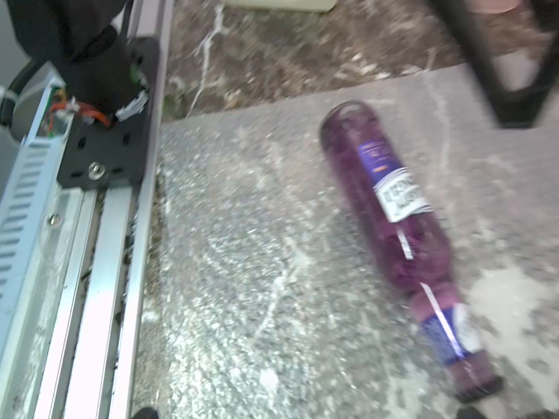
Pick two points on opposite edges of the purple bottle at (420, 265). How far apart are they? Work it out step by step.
Actual span ≈ 21.2 cm
Endpoints: (334, 108), (490, 394)
Span in the image = √((490 − 334)² + (394 − 108)²) = 326 px
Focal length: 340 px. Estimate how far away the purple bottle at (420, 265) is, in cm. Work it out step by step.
Distance from the camera = focal length × actual span ÷ span in the image = 340 × 21.2 ÷ 326 = 22.1 cm
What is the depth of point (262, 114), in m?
0.35
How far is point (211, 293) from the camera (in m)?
0.26
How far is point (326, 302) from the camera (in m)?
0.25
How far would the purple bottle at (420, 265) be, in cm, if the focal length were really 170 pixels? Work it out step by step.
Distance from the camera = focal length × actual span ÷ span in the image = 170 × 21.2 ÷ 326 = 11.1 cm
